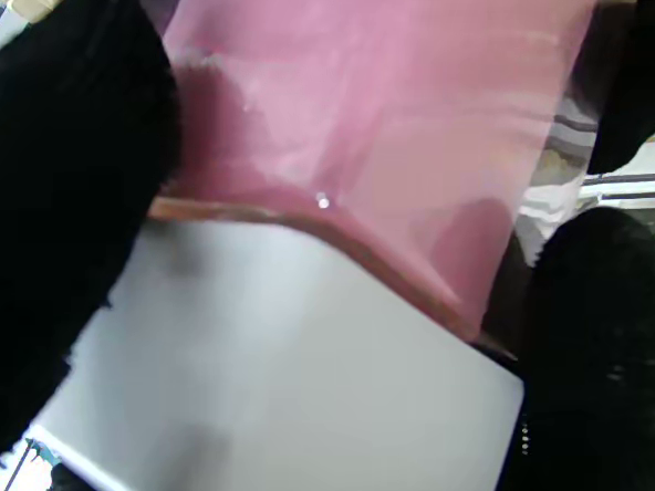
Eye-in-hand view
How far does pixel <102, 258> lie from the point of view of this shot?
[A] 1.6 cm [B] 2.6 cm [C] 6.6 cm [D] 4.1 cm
C
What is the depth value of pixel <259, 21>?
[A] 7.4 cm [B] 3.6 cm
A
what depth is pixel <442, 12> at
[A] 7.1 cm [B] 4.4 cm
A
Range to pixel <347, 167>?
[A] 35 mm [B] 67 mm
B
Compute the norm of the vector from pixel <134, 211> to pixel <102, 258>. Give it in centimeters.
0.7 cm
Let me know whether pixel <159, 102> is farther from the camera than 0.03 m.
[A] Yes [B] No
A
